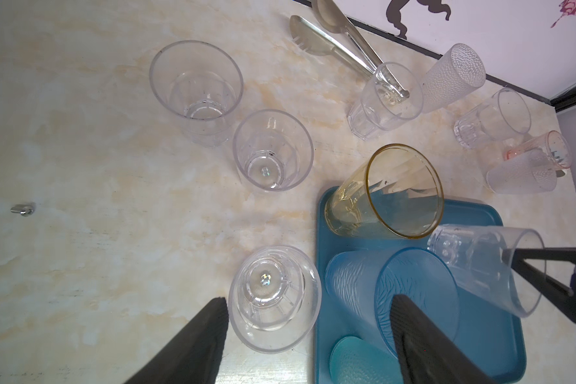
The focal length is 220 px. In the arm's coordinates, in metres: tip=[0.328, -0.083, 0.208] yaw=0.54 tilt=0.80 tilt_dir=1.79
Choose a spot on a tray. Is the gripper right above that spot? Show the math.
Tray: pixel (489, 339)
Spot straight below the gripper: (258, 273)
Error right in the image ≈ 0.379 m
Error up in the image ≈ -0.106 m
Image right, in the arm's axes = (cos(yaw), sin(yaw)) = (cos(0.54), sin(0.54)) = (0.858, 0.514)
Image up, in the arm's axes = (-sin(yaw), cos(yaw)) = (-0.514, 0.858)
Move = error right * image right + error up * image up = 0.379 * (0.858, 0.514) + (-0.106) * (-0.514, 0.858) = (0.380, 0.104) m
Target = tip + move = (0.328, -0.083) + (0.380, 0.104) = (0.708, 0.021) m
Distance to move = sqrt(0.380^2 + 0.104^2) = 0.394 m
Lined up (within 0.02 m)? 0.394 >= 0.02, so no
